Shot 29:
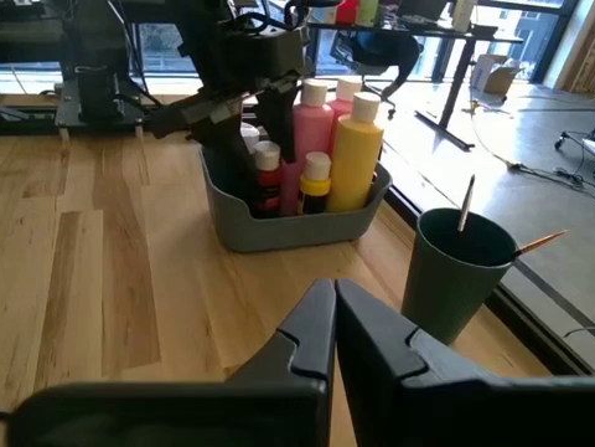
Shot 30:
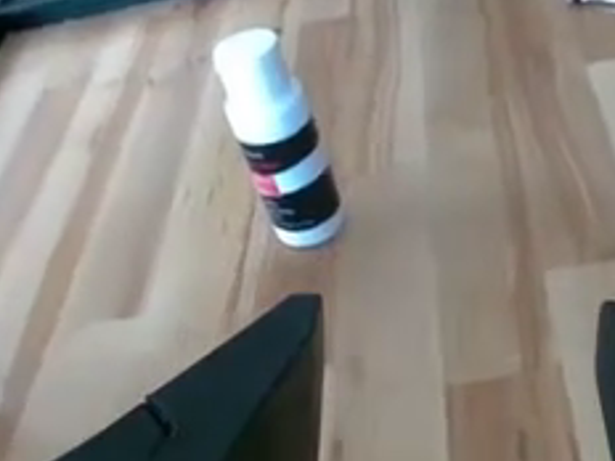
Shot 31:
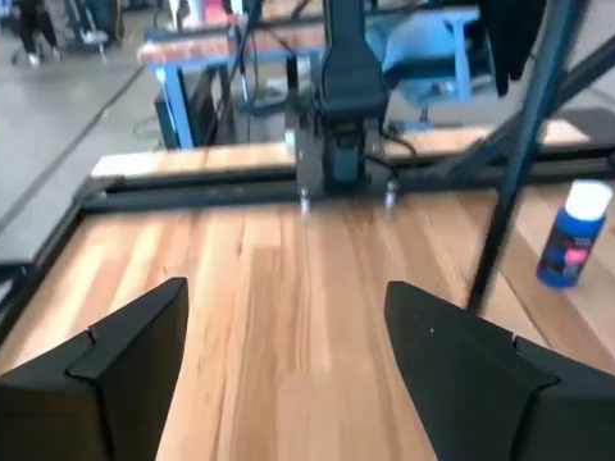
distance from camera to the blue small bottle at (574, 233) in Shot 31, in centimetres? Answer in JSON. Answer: {"value_cm": 35.1}
